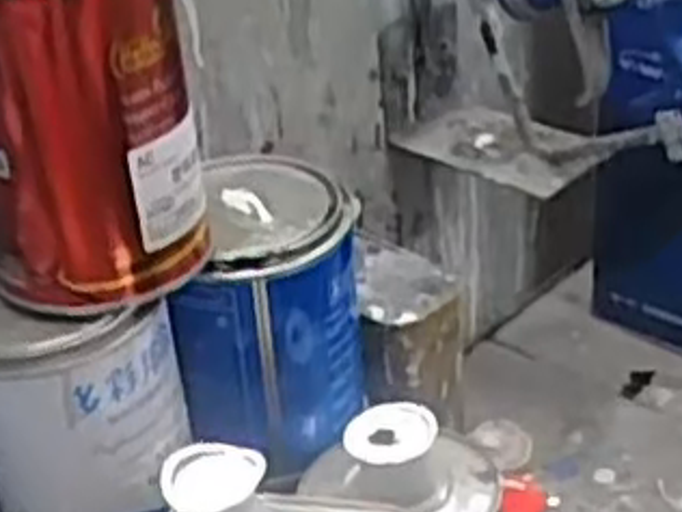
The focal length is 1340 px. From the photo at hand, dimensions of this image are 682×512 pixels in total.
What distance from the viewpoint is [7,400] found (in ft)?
1.86

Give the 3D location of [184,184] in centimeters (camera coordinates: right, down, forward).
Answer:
(-6.8, -3.1, 58.8)

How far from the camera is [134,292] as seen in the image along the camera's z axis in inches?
23.11

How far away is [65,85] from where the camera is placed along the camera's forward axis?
536 mm

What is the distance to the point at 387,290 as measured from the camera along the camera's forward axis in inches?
29.27

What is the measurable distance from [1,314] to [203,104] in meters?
0.20

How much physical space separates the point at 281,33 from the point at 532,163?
170mm

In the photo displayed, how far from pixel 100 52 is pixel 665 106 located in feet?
1.10

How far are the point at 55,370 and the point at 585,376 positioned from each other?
504mm

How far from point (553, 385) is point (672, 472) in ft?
0.39

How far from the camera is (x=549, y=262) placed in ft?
3.56

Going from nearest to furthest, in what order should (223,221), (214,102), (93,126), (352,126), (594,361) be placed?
(93,126)
(223,221)
(214,102)
(352,126)
(594,361)

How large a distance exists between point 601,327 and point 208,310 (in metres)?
0.46

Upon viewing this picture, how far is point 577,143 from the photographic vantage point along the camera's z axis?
0.81 m

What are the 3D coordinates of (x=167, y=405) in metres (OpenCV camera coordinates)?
(-0.079, 0.068, 0.608)

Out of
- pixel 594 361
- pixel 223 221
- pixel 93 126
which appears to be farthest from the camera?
pixel 594 361

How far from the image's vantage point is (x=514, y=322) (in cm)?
102.4

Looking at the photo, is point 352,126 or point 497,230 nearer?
point 352,126

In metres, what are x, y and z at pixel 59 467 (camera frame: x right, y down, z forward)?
(-0.124, 0.093, 0.590)

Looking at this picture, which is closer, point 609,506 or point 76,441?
point 76,441

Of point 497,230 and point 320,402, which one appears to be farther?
point 497,230

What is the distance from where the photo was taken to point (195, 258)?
608mm

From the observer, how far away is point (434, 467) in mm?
670
